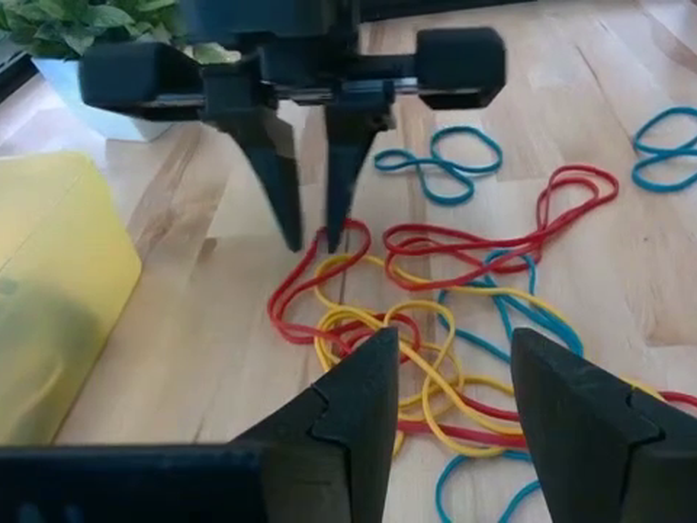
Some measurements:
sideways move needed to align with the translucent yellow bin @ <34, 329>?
16.1 cm to the left
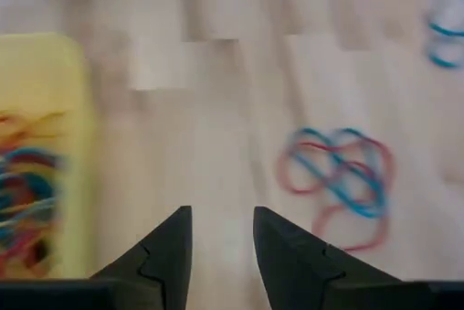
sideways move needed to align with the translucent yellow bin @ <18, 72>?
12.2 cm to the left
